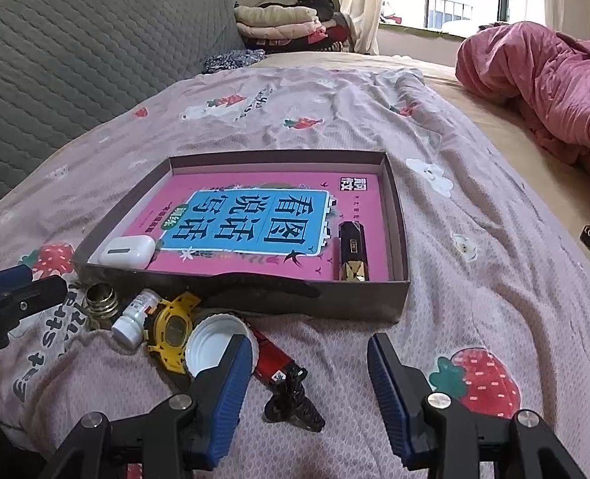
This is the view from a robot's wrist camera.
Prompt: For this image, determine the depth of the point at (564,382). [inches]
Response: It's about 5.6 in away.

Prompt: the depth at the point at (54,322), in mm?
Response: Depth: 221 mm.

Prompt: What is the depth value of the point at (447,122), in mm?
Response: It's roughly 480 mm from the lens.

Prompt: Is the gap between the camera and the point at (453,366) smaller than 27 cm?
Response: Yes

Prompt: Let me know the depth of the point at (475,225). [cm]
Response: About 29.8 cm.

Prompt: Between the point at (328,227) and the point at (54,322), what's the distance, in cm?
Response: Somewhere around 28.5 cm.

